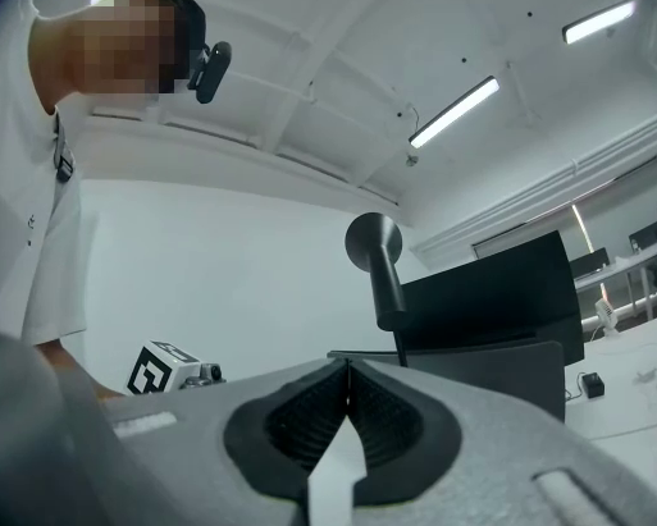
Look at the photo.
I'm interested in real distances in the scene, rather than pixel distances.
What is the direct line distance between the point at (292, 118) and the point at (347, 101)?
726 millimeters

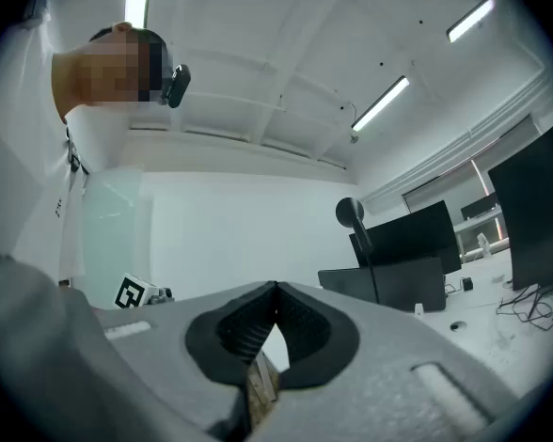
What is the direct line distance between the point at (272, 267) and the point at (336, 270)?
1024 millimeters

